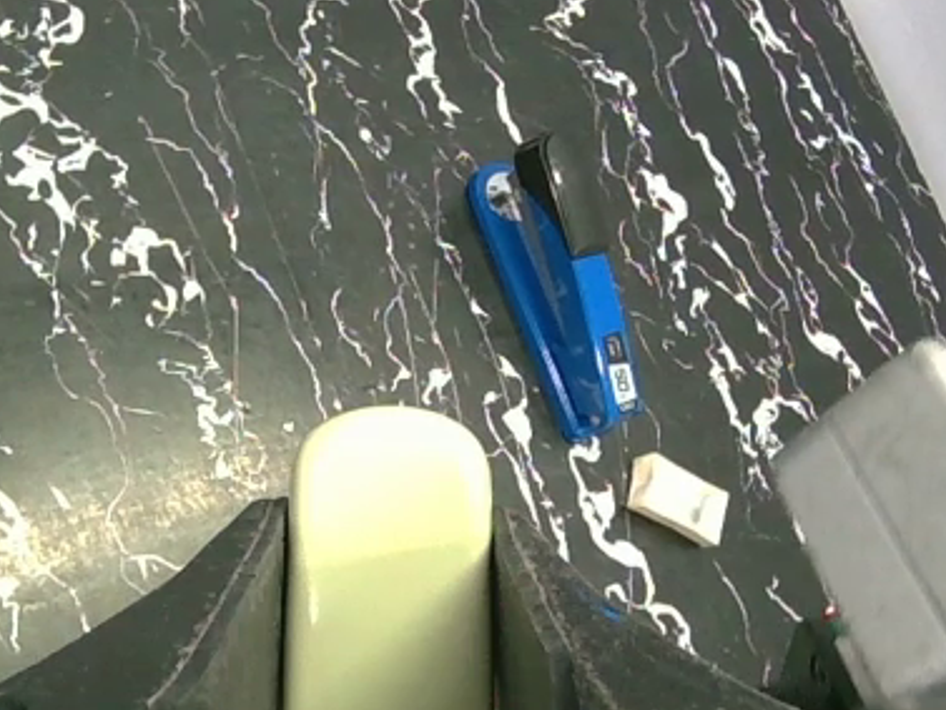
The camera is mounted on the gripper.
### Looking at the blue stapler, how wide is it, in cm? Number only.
5.4

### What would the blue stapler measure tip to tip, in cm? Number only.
14.2

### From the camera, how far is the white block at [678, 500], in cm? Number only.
51.1

